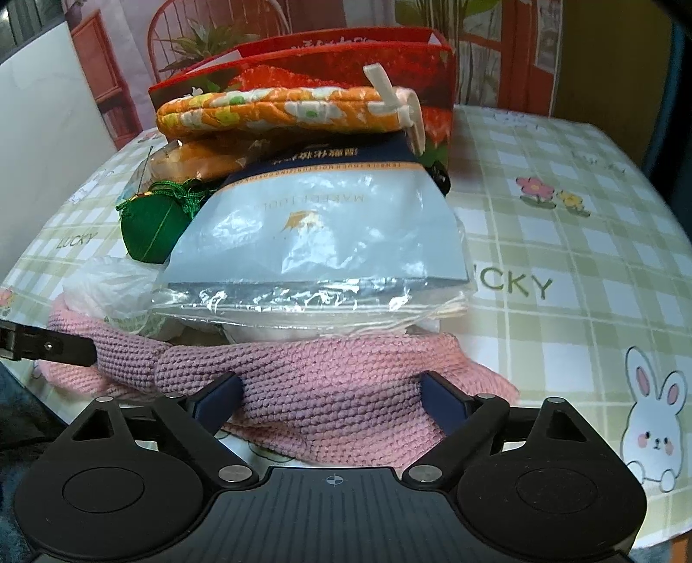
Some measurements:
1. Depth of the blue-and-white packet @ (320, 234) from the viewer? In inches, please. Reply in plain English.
Maybe 6.7 inches.
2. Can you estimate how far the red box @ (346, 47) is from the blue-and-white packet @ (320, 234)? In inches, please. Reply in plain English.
Somewhere around 6.9 inches.
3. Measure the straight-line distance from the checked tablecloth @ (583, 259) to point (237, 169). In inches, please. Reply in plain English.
They're about 11.4 inches apart.
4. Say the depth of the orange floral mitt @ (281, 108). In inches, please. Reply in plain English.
I'd estimate 6.7 inches.
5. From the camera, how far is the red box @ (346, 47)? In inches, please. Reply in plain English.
The red box @ (346, 47) sits about 8.0 inches away.
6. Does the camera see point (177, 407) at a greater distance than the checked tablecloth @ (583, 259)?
No.
